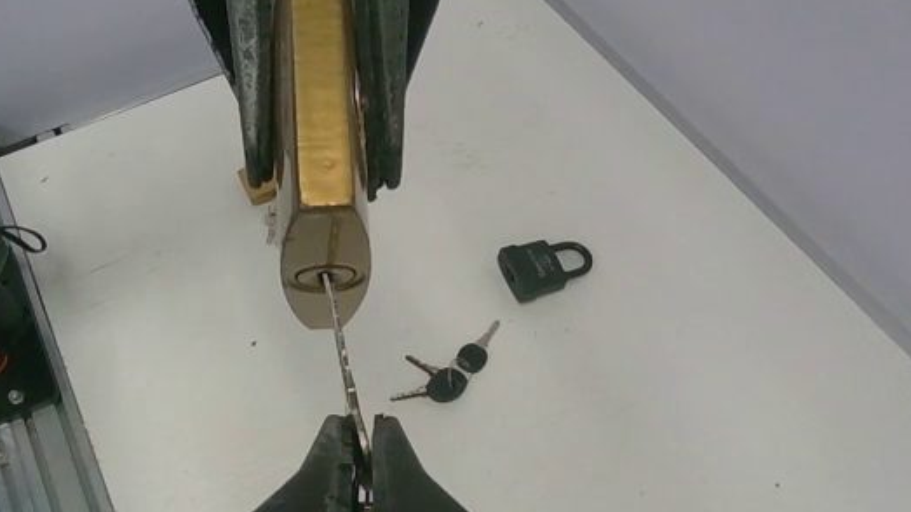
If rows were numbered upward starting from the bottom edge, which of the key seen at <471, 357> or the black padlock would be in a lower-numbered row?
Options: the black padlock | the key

the key

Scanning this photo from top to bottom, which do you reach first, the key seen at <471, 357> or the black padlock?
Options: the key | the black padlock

the black padlock

